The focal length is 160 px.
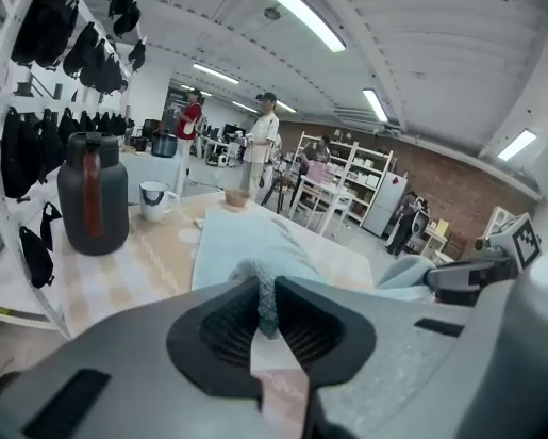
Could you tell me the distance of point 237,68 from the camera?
3069 mm

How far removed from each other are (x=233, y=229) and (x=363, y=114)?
4.71m

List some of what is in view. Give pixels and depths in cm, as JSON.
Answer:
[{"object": "towel", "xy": [247, 242], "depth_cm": 45.4}]

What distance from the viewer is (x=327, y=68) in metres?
2.25

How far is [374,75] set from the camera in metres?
1.88

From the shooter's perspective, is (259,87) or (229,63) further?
(259,87)

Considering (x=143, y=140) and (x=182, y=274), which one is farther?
(x=143, y=140)

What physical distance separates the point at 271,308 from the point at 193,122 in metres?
3.15

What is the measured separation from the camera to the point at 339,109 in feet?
12.28

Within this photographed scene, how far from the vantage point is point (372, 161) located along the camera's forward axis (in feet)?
11.97

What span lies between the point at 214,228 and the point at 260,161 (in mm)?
1664

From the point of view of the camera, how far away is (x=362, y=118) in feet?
11.80

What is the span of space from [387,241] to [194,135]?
4735 mm

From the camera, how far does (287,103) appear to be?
4616mm

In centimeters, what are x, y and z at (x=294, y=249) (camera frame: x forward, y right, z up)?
(49.2, 6.2, -9.3)

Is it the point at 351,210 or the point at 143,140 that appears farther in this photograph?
the point at 351,210

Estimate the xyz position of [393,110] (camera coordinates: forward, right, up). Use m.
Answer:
(2.721, 2.820, 2.402)

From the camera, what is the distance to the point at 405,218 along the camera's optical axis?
9.640 feet
